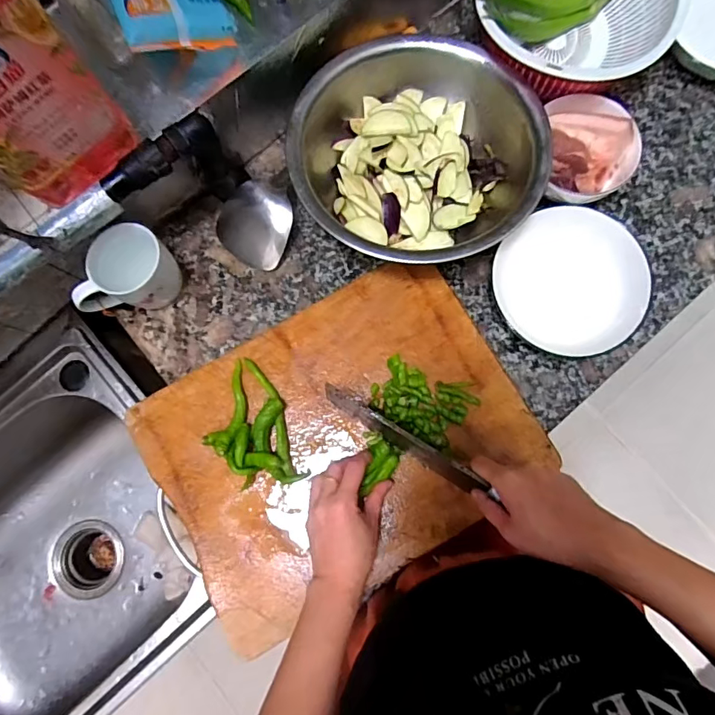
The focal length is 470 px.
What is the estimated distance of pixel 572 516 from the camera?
0.345 meters

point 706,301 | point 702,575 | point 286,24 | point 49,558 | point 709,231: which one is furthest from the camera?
point 706,301

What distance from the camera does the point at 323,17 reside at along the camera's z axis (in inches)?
19.94

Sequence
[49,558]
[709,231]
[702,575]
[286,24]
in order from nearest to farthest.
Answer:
[702,575] → [286,24] → [709,231] → [49,558]

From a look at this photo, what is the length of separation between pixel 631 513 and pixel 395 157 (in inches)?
43.30

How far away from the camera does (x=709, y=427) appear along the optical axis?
1.402m

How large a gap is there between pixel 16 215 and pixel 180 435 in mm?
269

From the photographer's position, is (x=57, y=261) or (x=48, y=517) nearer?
(x=57, y=261)

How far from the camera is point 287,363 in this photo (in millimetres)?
532

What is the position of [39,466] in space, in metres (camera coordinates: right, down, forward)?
(-0.478, 0.164, 0.711)

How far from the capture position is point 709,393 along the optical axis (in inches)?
55.07

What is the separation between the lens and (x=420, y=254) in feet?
1.621

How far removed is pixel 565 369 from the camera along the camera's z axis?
21.22 inches

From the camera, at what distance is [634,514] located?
117.4cm

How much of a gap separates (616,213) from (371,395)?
14.56 inches

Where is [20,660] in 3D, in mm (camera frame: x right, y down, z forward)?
(-478, 429, 670)

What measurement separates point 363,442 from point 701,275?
1.437 ft

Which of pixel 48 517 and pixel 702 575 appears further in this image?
pixel 48 517

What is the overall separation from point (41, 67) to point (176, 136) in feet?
0.406

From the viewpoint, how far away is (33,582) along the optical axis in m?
0.699

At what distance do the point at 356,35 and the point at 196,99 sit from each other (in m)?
0.239

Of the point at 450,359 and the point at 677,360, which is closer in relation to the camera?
the point at 450,359

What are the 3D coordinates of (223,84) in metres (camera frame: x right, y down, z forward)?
(-0.139, -0.283, 0.490)
